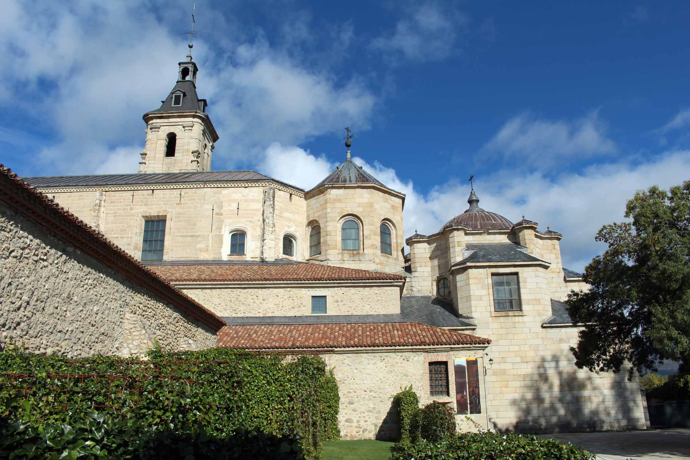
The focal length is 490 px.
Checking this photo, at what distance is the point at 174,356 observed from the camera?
11094 millimetres

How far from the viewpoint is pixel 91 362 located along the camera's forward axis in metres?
8.42

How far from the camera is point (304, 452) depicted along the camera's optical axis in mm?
5117

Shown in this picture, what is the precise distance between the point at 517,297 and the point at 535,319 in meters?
1.21

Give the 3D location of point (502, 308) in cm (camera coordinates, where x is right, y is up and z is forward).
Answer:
(719, -359, 2247)

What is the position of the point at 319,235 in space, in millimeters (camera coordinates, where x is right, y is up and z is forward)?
(-1313, -307, 25219)

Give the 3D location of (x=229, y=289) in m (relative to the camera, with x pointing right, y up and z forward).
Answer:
(-4.77, -2.43, 20.25)

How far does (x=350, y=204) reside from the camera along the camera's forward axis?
24.9m

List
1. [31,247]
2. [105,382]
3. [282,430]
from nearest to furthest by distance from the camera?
[105,382]
[31,247]
[282,430]

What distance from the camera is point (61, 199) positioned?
25.2 meters

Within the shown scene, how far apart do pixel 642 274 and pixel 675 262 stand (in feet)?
3.89

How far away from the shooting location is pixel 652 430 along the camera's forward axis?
2206 cm

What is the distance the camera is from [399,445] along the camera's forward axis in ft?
31.9

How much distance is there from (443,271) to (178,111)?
21232 millimetres

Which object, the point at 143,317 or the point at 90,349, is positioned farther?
the point at 143,317

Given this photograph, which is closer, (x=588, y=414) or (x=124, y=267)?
(x=124, y=267)

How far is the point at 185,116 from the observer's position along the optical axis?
33.9m

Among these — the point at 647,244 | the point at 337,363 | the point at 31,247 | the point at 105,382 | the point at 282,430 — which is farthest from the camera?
the point at 337,363

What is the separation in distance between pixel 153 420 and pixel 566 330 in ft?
63.7

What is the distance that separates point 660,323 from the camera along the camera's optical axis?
13.4 meters

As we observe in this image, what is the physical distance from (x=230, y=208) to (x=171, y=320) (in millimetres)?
11038

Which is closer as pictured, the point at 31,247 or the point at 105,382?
the point at 105,382

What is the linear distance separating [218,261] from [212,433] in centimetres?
1718
